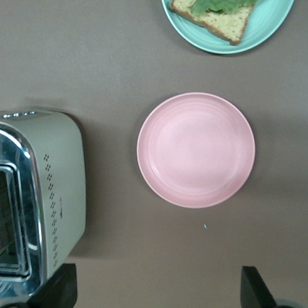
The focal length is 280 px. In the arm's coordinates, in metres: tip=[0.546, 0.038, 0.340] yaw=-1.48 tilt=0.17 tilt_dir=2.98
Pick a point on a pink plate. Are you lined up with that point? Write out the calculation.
Pink plate: at (196, 159)
Going straight down, the gripper lands at: (179, 162)
Offset right in the picture ≈ 0.030 m
Offset up in the picture ≈ 0.004 m
Picture right, in the arm's axes = (cos(yaw), sin(yaw)) = (cos(-1.48), sin(-1.48)) = (0.091, -0.996)
Picture up, in the arm's axes = (-sin(yaw), cos(yaw)) = (0.996, 0.091)
Move = offset right * picture right + offset up * picture up = 0.030 * (0.091, -0.996) + 0.004 * (0.996, 0.091) = (0.007, -0.030) m
Goal = tip + move = (0.546, 0.038) + (0.007, -0.030) = (0.553, 0.008) m
Distance to move = sqrt(0.007^2 + (-0.030)^2) = 0.031 m
Lined up (within 0.02 m)? 0.031 >= 0.02, so no
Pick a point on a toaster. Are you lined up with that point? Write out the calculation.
Toaster: at (52, 187)
Going straight down, the gripper lands at: (179, 162)
Offset right in the picture ≈ -0.166 m
Offset up in the picture ≈ -0.005 m
Picture right, in the arm's axes = (cos(yaw), sin(yaw)) = (cos(-1.48), sin(-1.48)) = (0.091, -0.996)
Picture up, in the arm's axes = (-sin(yaw), cos(yaw)) = (0.996, 0.091)
Move = offset right * picture right + offset up * picture up = -0.166 * (0.091, -0.996) + (-0.005) * (0.996, 0.091) = (-0.020, 0.165) m
Goal = tip + move = (0.546, 0.038) + (-0.020, 0.165) = (0.526, 0.203) m
Distance to move = sqrt((-0.020)^2 + 0.165^2) = 0.166 m
Lined up (within 0.02 m)? 0.166 >= 0.02, so no
